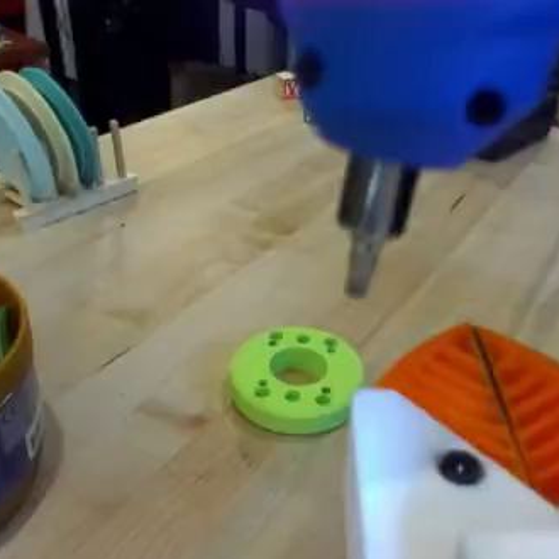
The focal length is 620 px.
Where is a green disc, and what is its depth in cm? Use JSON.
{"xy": [293, 366], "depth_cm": 42.1}
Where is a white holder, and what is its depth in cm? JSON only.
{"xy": [34, 212], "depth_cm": 55.7}
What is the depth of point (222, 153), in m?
0.732
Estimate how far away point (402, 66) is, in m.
0.072
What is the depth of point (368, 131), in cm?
7.8
